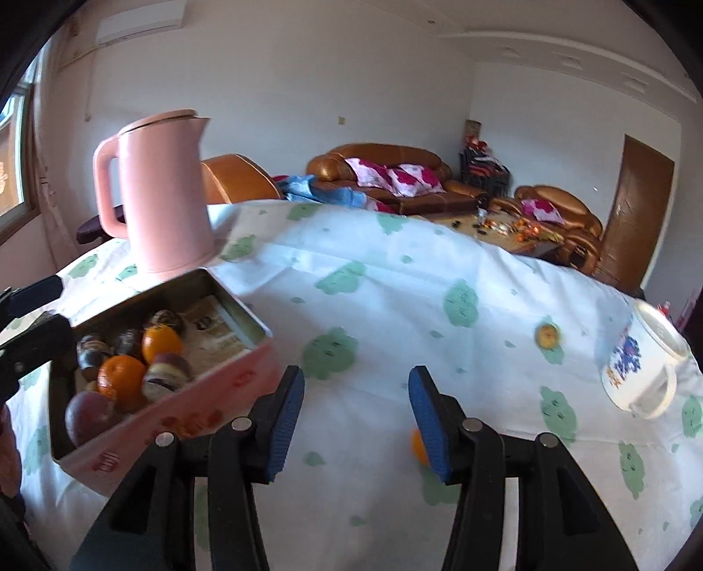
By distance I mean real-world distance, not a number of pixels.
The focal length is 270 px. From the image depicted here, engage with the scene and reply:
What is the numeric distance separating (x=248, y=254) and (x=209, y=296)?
119 millimetres

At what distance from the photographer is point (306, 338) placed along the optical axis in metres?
0.242

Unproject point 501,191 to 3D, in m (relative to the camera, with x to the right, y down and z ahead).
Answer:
(2.206, -1.672, 3.389)

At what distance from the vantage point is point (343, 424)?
0.174 meters

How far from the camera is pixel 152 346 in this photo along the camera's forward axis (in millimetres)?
173

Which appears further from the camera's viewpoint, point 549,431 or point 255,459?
point 549,431

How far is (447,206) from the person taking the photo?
257.5cm

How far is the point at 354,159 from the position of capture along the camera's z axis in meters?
2.332

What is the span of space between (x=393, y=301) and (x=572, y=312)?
23.5 cm

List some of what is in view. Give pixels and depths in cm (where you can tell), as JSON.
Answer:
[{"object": "tin", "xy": [176, 409], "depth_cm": 13.0}, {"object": "loose orange", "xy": [418, 446]}]

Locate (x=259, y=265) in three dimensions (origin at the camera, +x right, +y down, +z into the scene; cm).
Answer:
(-13.1, -5.1, 35.0)

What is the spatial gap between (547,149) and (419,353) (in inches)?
169.85

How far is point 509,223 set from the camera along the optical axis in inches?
67.99

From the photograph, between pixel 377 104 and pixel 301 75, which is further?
pixel 377 104

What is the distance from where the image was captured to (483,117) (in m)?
3.261

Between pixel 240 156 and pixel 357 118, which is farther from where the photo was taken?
pixel 357 118

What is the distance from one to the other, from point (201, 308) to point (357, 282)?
7.19 inches

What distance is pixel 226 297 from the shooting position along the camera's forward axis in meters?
0.230
